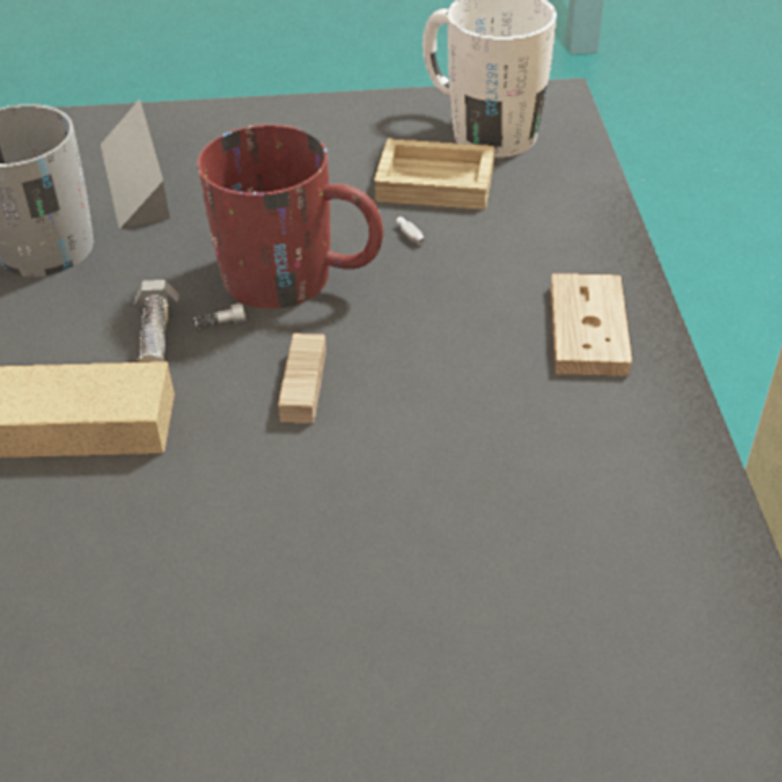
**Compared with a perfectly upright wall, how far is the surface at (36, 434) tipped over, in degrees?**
0°

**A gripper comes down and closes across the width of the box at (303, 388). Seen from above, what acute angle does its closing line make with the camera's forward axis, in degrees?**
86°

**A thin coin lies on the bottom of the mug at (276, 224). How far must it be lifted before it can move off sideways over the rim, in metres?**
0.092 metres

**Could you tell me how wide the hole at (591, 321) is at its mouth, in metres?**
0.014 metres

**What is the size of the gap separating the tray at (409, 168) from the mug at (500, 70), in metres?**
0.013 metres

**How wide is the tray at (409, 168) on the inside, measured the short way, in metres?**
0.044 metres

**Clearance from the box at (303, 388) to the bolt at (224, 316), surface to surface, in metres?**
0.044 metres

